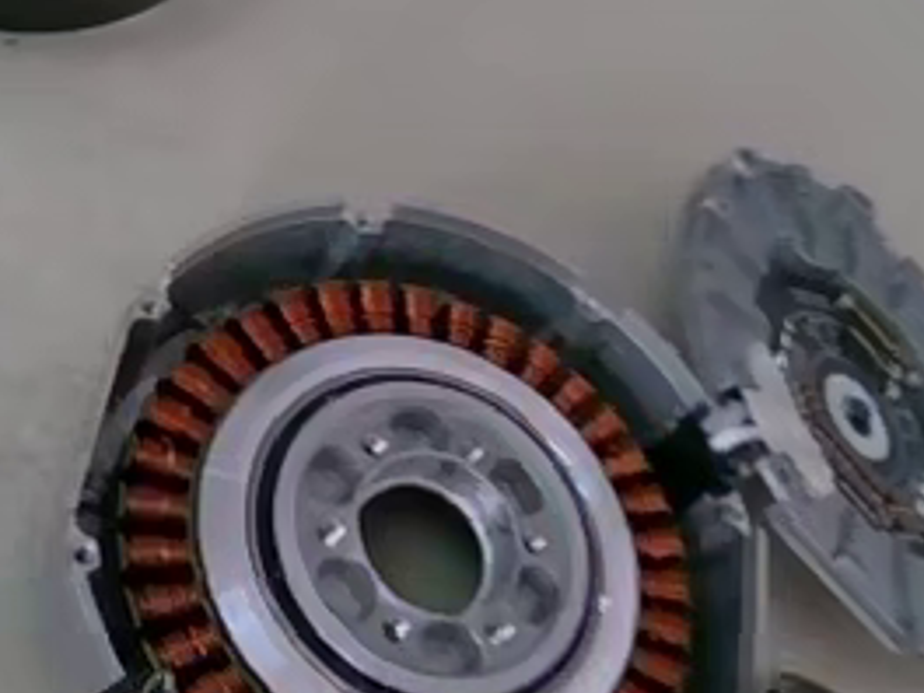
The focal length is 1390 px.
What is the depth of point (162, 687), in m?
0.108
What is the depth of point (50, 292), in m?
0.196
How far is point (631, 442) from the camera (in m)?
0.196
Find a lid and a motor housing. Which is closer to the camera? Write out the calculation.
Lid: pixel (866, 446), depth ≈ 21.8 cm
Motor housing: pixel (414, 558), depth ≈ 18.3 cm
Compare the depths: 18.3 < 21.8
Answer: motor housing
